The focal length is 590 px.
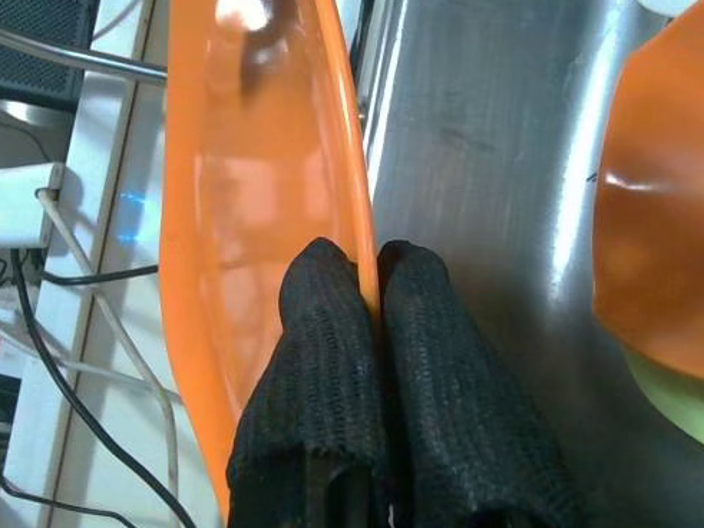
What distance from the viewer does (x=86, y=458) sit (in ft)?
1.57

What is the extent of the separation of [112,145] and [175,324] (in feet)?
0.88

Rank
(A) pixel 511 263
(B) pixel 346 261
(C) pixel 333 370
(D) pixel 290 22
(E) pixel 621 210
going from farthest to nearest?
(A) pixel 511 263, (E) pixel 621 210, (D) pixel 290 22, (B) pixel 346 261, (C) pixel 333 370

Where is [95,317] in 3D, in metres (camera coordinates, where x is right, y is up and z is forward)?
(-0.219, -0.047, 0.482)

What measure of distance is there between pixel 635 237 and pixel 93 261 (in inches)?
15.70

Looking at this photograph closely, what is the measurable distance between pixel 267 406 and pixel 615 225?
311 millimetres

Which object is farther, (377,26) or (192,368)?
(377,26)

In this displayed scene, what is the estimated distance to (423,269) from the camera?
8.4cm

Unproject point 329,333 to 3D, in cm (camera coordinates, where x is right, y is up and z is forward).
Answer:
(-0.3, -0.9, 7.2)

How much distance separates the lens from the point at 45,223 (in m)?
0.44

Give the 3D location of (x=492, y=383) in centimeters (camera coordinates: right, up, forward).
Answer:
(1.5, -1.3, 6.6)

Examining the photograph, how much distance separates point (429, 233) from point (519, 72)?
0.466 feet

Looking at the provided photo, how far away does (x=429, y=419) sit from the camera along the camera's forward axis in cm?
6.3

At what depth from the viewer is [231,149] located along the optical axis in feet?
0.65

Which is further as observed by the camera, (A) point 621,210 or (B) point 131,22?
(B) point 131,22

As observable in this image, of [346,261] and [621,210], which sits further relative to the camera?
[621,210]

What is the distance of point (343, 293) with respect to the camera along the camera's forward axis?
0.08 metres

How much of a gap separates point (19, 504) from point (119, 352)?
0.14m

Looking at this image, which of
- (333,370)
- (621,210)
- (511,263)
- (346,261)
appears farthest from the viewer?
(511,263)

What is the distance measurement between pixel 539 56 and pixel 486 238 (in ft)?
0.48

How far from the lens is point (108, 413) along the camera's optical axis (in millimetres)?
483

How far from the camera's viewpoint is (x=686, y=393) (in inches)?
11.95

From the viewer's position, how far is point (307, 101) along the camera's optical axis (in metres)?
0.15
